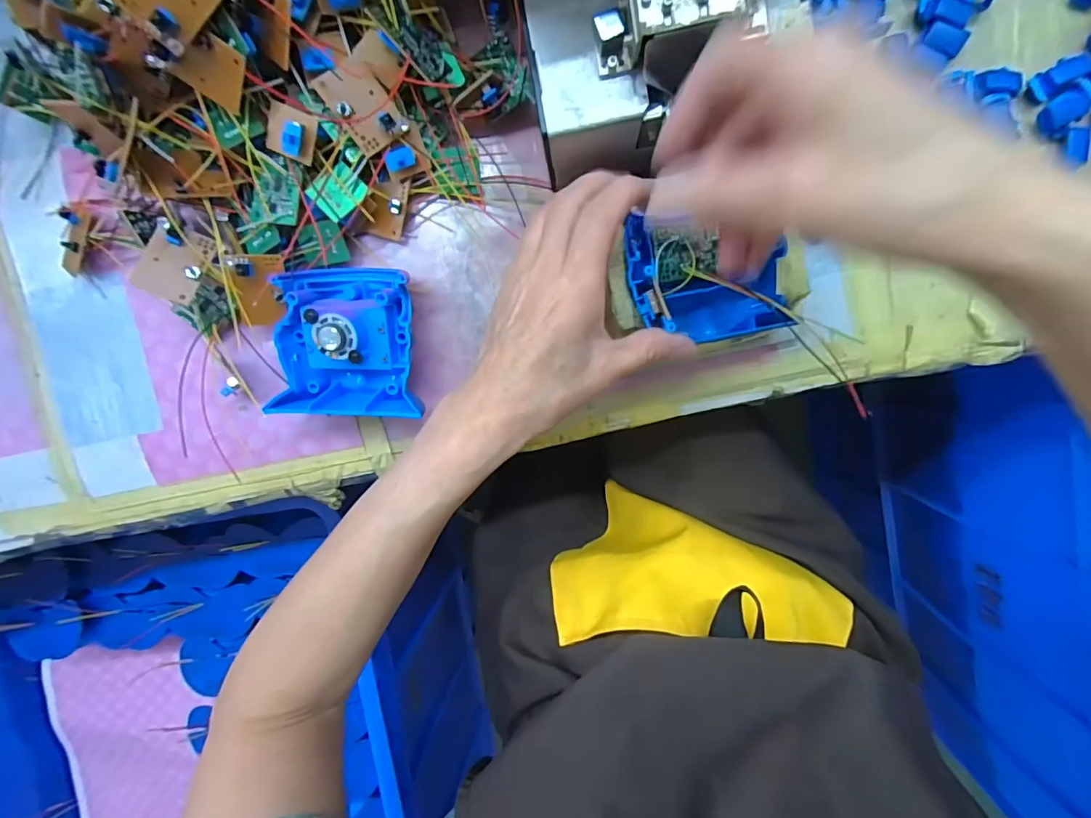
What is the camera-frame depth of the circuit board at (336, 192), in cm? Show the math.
Opposite edges: (319, 209), (356, 173)
True size across the view ≈ 3.0 cm
Size in the image = √((356 − 319)² + (209 − 173)²) = 52 px
Focal length ≈ 480 px
Depth = focal length × true size ÷ size in the image = 480 × 3.0 ÷ 52 = 27.7 cm
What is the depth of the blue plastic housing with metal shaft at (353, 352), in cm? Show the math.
Opposite edges: (262, 408), (423, 408)
True size across the view ≈ 9.8 cm
Size in the image = 423 − 262 = 161 px
Depth = focal length × true size ÷ size in the image = 480 × 9.8 ÷ 161 = 29.2 cm
